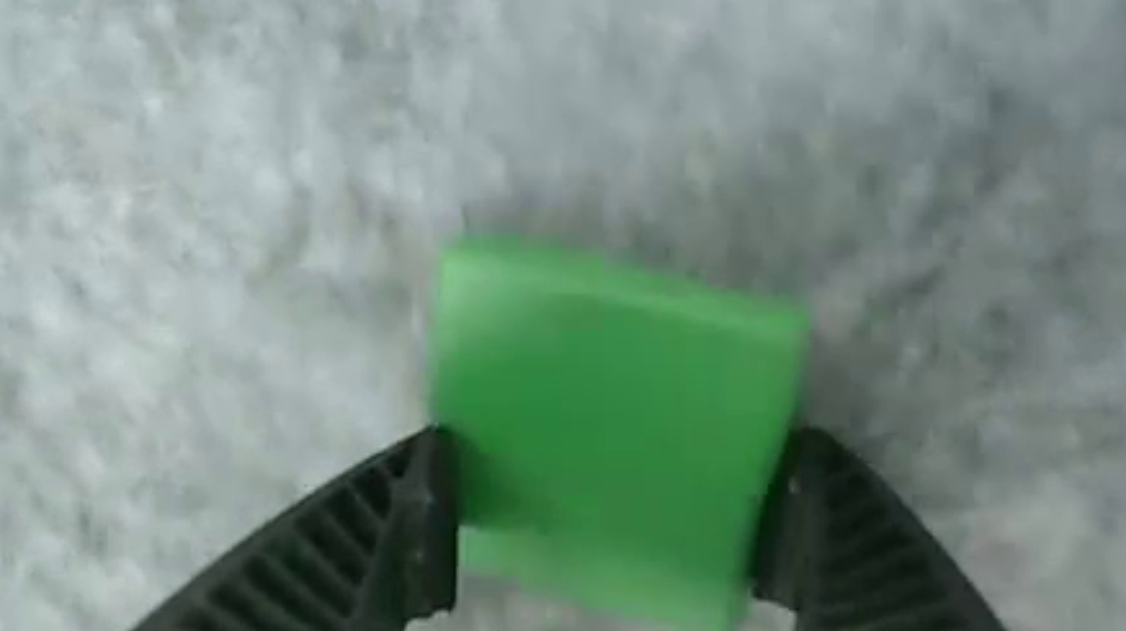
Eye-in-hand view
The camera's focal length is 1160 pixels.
Find the distance between the green square and the camera.
(a) 3 inches
(b) 2 inches
(c) 4 inches
(d) 1 inch

c

3.2 inches of clearance, enough for the green square?
(a) No
(b) Yes

b

